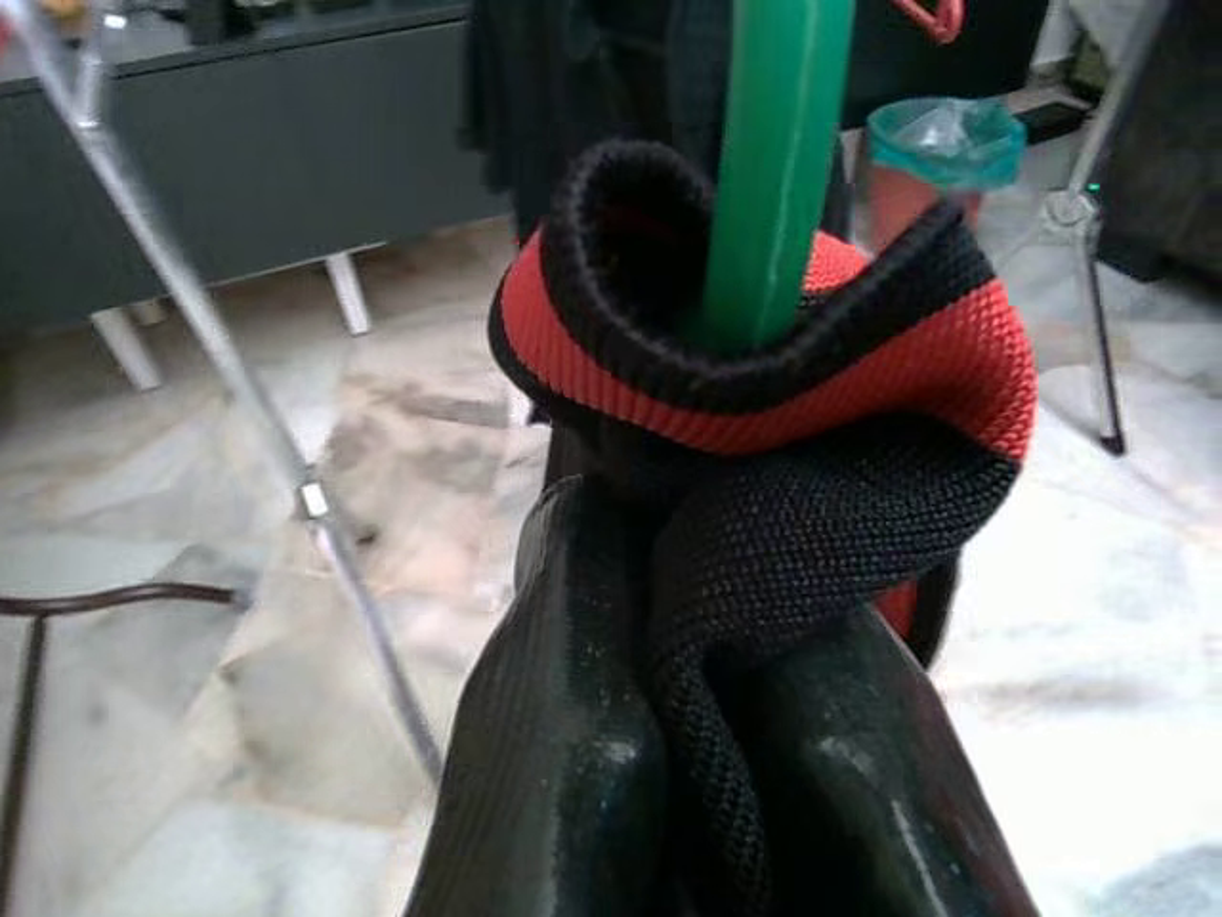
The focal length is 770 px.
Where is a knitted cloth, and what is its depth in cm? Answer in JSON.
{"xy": [821, 467], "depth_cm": 6.0}
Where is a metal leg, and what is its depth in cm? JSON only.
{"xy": [111, 323], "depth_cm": 128.3}
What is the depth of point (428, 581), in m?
1.038
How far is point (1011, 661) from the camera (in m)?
0.922
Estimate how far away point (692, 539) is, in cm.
6.1
